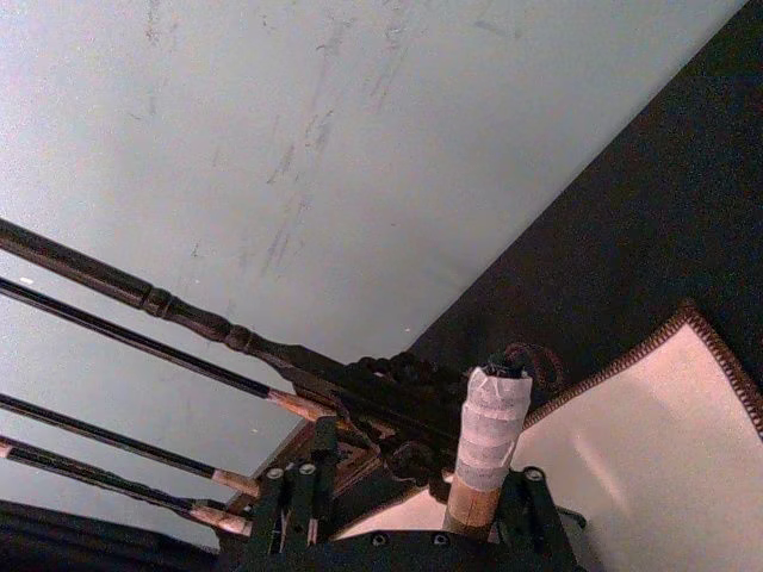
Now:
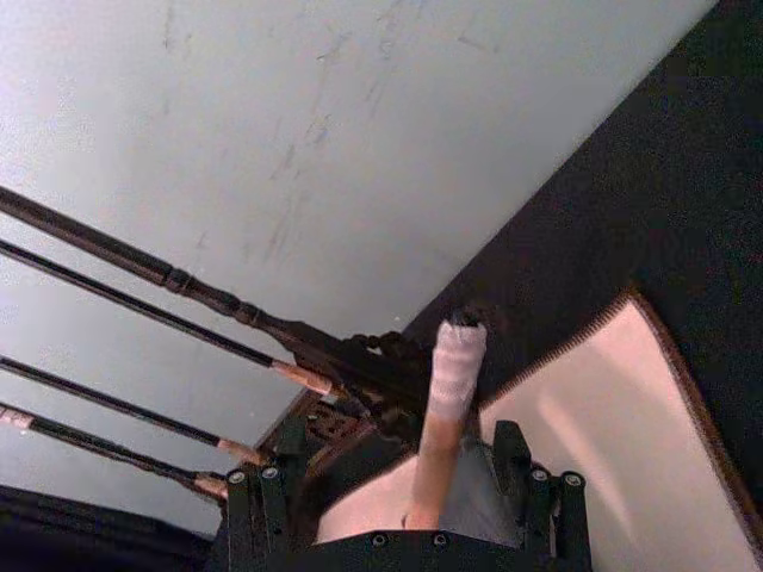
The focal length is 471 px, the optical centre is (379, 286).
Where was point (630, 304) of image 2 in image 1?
[686, 327]
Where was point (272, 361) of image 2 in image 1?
[268, 391]
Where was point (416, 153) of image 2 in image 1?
[427, 152]
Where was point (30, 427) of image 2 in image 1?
[9, 456]
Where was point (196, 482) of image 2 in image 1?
[191, 512]
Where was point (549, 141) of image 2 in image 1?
[574, 137]
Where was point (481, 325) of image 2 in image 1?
[524, 375]
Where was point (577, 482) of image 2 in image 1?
on the gripper
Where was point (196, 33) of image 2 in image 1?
[181, 23]
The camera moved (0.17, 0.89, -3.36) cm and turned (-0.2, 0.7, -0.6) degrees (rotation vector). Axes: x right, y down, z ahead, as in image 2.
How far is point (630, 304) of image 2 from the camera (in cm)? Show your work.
In image 1: (686, 327)
Lens distortion: small
Corrected for the turn = (686, 327) rotated by (0.2, -0.7, 0.6) degrees = (677, 328)
Disparity in x = 677 − 630 = 47 px
Pixels from centre = 677 − 379 = 298 px
Depth = (focal length × move right − pixels from centre × move ahead) ÷ disparity = (471 × 0.17 − 298 × (-3.36)) ÷ 47 = (80.07 − (-1001.28)) ÷ 47 = 1081.35 ÷ 47 = 23.0 cm
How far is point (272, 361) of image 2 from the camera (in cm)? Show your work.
In image 1: (268, 391)
Lens distortion: small
Corrected for the turn = (268, 391) rotated by (0.2, -0.7, 0.6) degrees = (261, 388)
Disparity in y = 388 − 361 = 27 px
Pixels from centre = 388 − 286 = 102 px
Depth = (focal length × move down − pixels from centre × move ahead) ÷ disparity = (471 × 0.89 − 102 × (-3.36)) ÷ 27 = (419.19 − (-342.72)) ÷ 27 = 761.91 ÷ 27 = 28.2 cm
